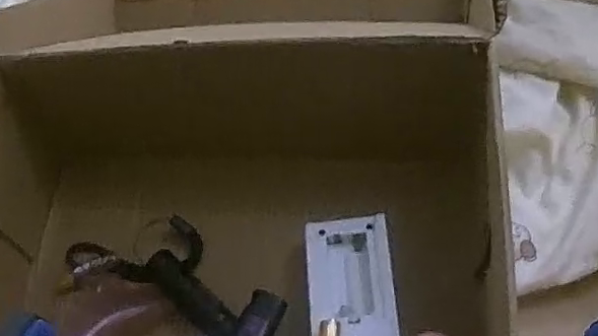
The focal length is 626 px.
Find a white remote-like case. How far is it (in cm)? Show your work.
Location: (352, 276)
Edge pixels: (307, 292), (394, 283)
Size in pixels = √((394 − 307)² + (292 − 283)²) = 87 px
Real size ≈ 4.5 cm
Depth = focal length × real size ÷ size in pixels = 626 × 4.5 ÷ 87 = 32.4 cm
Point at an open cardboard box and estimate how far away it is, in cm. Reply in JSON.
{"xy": [228, 97], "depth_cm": 34.4}
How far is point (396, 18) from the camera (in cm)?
46.8
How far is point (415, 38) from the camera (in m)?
0.297
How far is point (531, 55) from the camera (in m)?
0.420
